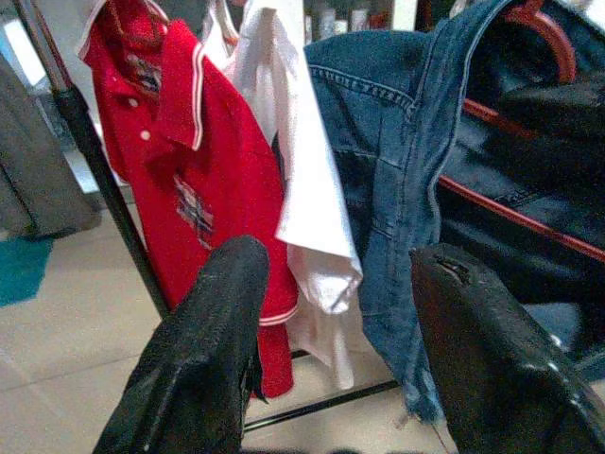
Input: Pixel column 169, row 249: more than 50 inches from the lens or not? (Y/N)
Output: N.
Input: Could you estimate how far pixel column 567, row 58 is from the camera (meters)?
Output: 0.215 meters.
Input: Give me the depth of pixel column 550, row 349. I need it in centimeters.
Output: 6.1 centimeters.
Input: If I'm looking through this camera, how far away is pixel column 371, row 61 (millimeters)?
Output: 299 millimeters.
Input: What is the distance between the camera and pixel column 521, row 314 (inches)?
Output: 2.7 inches.
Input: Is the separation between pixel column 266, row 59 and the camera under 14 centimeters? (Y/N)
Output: N.
